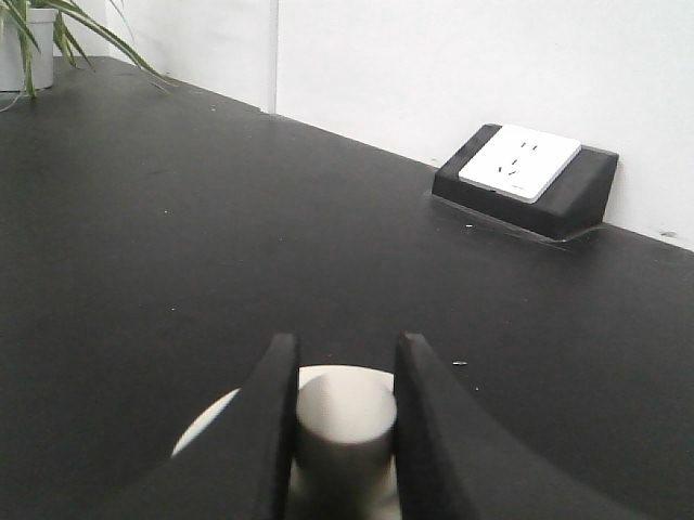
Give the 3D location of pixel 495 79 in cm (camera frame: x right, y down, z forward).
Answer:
(16.4, -18.1, 59.4)

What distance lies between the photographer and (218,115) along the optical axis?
0.863m

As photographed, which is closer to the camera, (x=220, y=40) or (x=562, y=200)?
(x=562, y=200)

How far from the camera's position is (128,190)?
524 mm

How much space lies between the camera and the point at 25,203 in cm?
47.8

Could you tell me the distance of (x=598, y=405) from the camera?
0.916ft

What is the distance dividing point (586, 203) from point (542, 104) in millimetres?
125

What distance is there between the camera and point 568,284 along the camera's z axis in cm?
40.4

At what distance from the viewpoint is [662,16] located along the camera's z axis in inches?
18.04

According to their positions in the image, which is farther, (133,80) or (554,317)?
(133,80)

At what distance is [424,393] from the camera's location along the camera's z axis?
9.3 cm

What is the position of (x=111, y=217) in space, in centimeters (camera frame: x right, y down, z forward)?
(-20.1, -2.2, 46.1)

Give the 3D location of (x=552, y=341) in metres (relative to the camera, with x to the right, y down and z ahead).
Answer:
(0.127, 0.061, 0.331)

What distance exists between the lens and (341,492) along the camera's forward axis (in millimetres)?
111

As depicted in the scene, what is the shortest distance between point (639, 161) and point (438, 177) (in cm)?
18.6

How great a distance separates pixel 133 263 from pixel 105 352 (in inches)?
4.27

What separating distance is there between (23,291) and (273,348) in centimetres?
29.9

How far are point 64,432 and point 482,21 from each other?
1.809ft

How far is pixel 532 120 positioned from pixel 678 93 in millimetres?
139

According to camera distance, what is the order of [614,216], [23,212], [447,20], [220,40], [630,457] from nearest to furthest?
1. [630,457]
2. [23,212]
3. [614,216]
4. [447,20]
5. [220,40]

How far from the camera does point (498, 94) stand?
0.595 metres

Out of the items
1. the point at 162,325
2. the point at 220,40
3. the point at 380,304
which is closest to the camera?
the point at 162,325

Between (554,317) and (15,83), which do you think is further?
(15,83)
